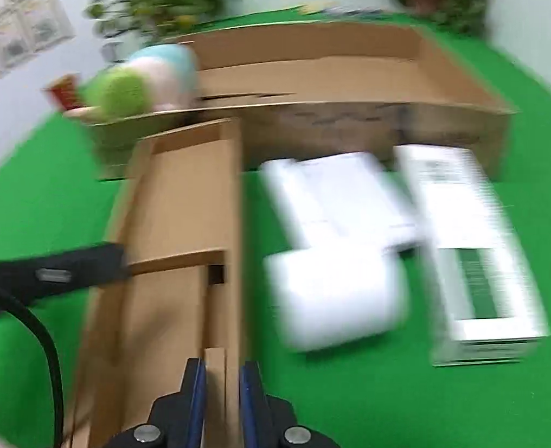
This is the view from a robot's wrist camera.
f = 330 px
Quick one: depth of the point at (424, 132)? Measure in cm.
25.0 cm

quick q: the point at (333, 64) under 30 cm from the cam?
no

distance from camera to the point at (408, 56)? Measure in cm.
52.1 cm

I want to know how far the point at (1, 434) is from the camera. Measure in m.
0.153 m

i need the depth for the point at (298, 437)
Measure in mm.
68 mm

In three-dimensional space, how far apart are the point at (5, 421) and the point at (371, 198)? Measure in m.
0.332 m

